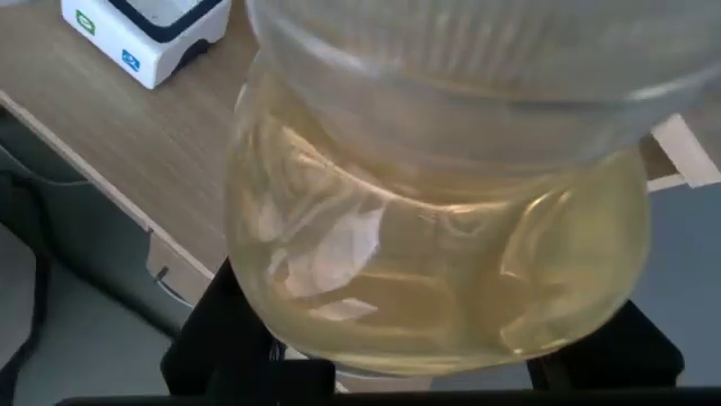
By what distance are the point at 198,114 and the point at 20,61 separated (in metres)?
0.142

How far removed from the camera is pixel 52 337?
80.3 cm

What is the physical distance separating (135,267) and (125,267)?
2.2 centimetres

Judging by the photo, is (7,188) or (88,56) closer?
(88,56)

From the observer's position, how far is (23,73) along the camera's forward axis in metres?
0.303

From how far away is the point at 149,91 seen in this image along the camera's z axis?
1.149 ft

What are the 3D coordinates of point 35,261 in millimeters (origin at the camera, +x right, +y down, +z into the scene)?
(-728, 139, 812)

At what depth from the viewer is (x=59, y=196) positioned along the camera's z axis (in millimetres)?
865

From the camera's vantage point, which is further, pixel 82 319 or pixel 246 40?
pixel 82 319

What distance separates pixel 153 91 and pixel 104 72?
0.140 feet

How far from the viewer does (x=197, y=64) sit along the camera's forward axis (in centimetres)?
38.2

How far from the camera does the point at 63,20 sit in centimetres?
33.1

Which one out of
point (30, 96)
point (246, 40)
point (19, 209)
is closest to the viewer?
point (30, 96)

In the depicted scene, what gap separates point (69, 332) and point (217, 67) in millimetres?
799

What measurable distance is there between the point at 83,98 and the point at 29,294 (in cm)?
72.0

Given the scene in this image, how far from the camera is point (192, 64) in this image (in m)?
0.380

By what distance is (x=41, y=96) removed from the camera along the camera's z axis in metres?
0.304

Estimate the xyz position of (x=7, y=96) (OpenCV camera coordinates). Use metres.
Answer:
(-0.285, -0.084, 0.293)

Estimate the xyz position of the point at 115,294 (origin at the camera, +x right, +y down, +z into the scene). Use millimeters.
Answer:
(-585, 229, 870)

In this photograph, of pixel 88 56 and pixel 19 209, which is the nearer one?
pixel 88 56

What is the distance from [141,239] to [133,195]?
714 mm

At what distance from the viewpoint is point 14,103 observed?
0.966 feet

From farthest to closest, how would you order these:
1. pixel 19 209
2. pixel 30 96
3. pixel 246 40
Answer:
1. pixel 19 209
2. pixel 246 40
3. pixel 30 96
